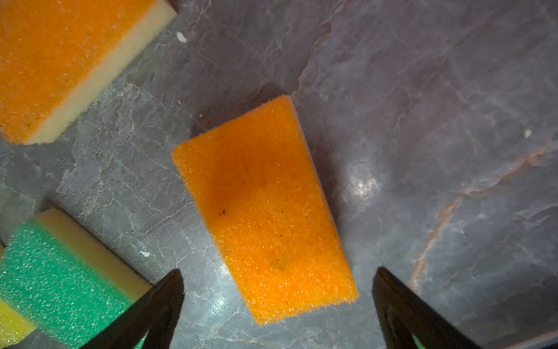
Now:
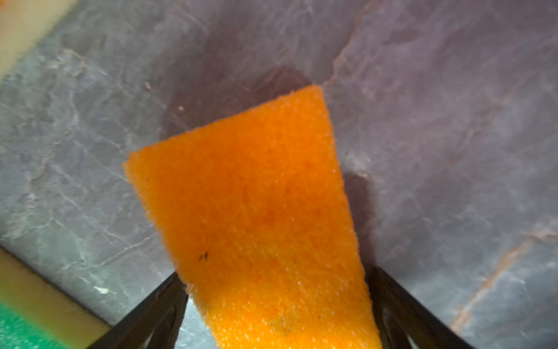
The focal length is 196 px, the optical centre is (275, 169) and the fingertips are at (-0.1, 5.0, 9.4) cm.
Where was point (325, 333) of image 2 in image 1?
[309, 268]
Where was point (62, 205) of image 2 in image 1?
[121, 188]
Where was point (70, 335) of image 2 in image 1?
[125, 286]
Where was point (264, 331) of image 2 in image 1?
[267, 269]
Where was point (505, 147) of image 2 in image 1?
[426, 127]
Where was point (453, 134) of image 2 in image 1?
[386, 120]
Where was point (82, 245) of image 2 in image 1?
[133, 218]
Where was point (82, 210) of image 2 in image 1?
[134, 191]
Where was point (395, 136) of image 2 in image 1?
[346, 124]
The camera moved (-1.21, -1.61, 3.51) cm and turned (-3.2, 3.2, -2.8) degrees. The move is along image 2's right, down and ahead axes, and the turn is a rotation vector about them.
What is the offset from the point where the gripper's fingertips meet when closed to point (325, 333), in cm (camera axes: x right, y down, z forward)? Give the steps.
In image 1: (309, 268)
Lens distortion: small
Without the rotation = (309, 268) rotated by (3.2, -3.2, 2.8) degrees = (293, 255)
Disparity in y = 255 - 333 = -78 px
Pixels from centre = 255 - 169 = 86 px
Depth = (focal length * move down - pixels from centre * move ahead) / disparity = (196 * (-1.61) - 86 * 3.51) / (-78) = (-315.56 - 301.86) / (-78) = -617.42 / (-78) = 7.9 cm
Right of the camera ≈ 2.0 cm
Down from the camera ≈ 6.2 cm
From the fingertips = (right, down, depth) - fingertips = (2.0, 6.2, 7.9) - (-0.1, 5.0, 9.4) = (2.1, 1.2, -1.5) cm
Would the fingertips close on that exact spot? maybe
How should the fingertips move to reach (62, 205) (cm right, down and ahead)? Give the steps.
In image 1: (121, 188)
Lens distortion: small
Without the rotation = (121, 188) rotated by (3.2, -3.2, 2.8) degrees = (102, 169)
Disparity in x = 102 - 62 = 40 px
Pixels from centre = 102 - 275 = -173 px
Depth = (focal length * move right - pixels from centre * move ahead) / disparity = (196 * (-1.21) - (-173) * 3.51) / 40 = (-237.16 - (-607.23)) / 40 = 370.07 / 40 = 9.3 cm
Right of the camera = (x - centre x) * depth / focal length = (62 - 275) * 9.3 / 196 = -10.1 cm
Down from the camera = (y - centre y) * depth / focal length = (205 - 169) * 9.3 / 196 = 1.7 cm
From the fingertips = (right, down, depth) - fingertips = (-10.1, 1.7, 9.3) - (-0.1, 5.0, 9.4) = (-10.0, -3.3, -0.1) cm
Would the fingertips close on that exact spot? no
